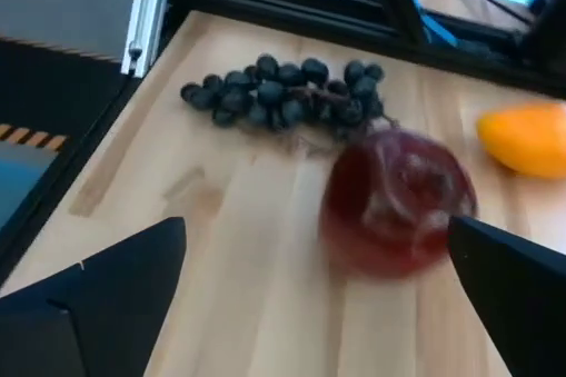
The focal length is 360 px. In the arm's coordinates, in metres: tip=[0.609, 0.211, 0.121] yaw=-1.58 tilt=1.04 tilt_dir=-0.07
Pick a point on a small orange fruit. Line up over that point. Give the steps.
Small orange fruit: pixel (549, 138)
Where the gripper would land: (288, 338)
Gap right in the image ≈ 0.187 m
Gap up in the image ≈ 0.133 m
Image right, in the arm's axes = (cos(yaw), sin(yaw)) = (cos(-1.58), sin(-1.58)) = (-0.009, -1.000)
Image up, in the arm's axes = (-sin(yaw), cos(yaw)) = (1.000, -0.009)
Move = gap right * image right + gap up * image up = 0.187 * (-0.009, -1.000) + 0.133 * (1.000, -0.009) = (0.131, -0.188) m
Target = tip + move = (0.609, 0.211) + (0.131, -0.188) = (0.740, 0.023) m
Length of the move = sqrt(0.131^2 + (-0.188)^2) = 0.229 m
Lined up before the move (within 0.02 m)? 0.229 >= 0.02, so no
